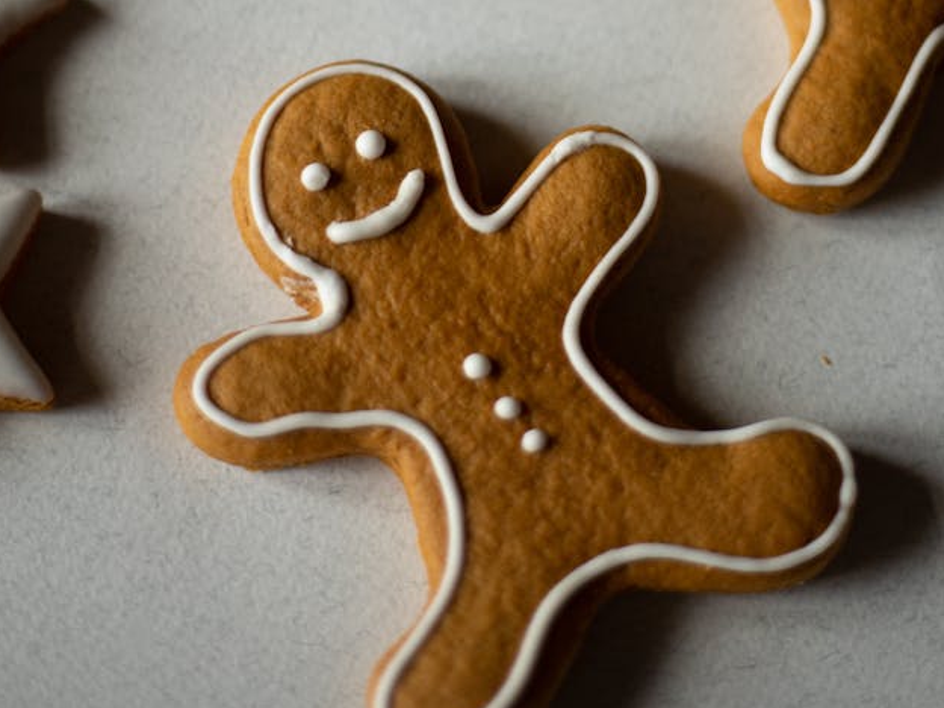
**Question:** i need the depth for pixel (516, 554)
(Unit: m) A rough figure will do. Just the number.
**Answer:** 0.36

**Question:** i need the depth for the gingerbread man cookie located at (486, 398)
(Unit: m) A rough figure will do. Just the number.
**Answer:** 0.37

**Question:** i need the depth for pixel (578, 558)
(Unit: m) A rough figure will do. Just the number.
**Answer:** 0.36

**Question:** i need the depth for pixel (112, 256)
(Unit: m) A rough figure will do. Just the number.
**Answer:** 0.39

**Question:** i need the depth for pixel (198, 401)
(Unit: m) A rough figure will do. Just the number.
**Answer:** 0.37

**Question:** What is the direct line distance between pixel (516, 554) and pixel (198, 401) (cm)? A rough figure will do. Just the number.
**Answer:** 5

